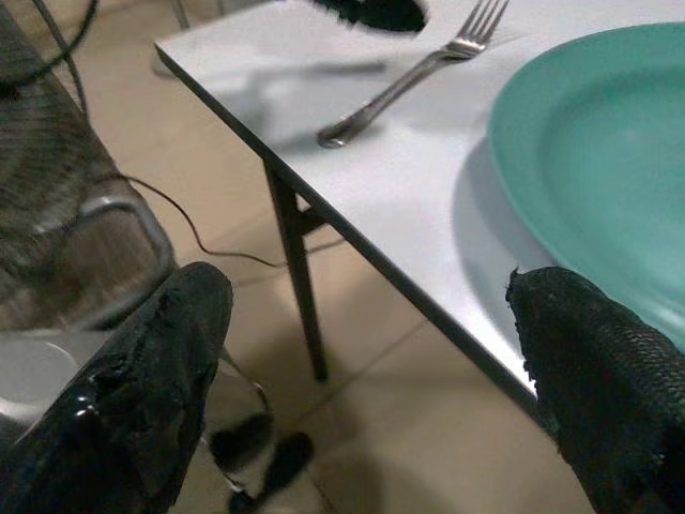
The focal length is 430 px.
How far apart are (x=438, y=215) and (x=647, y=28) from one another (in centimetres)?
16.0

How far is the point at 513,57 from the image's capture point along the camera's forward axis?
278 mm

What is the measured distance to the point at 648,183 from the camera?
191 millimetres

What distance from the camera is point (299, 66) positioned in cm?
30.2

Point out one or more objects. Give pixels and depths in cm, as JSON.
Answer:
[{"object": "plate", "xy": [599, 160], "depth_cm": 20.1}]

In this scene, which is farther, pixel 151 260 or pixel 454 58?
pixel 151 260

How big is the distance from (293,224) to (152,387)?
46.2 centimetres

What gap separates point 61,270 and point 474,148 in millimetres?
565

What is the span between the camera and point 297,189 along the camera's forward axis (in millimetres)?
242

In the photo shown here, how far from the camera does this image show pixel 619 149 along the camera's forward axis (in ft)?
0.67

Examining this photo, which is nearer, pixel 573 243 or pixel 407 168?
pixel 573 243

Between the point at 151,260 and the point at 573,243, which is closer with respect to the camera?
the point at 573,243

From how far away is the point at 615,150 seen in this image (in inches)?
8.07

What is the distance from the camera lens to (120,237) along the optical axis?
595 millimetres

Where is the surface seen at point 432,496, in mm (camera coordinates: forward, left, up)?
(775, -169, -439)

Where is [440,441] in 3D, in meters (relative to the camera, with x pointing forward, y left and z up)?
(0.807, -0.189, -0.354)

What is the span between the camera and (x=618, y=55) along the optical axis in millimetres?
228

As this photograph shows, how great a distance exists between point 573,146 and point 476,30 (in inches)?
5.78
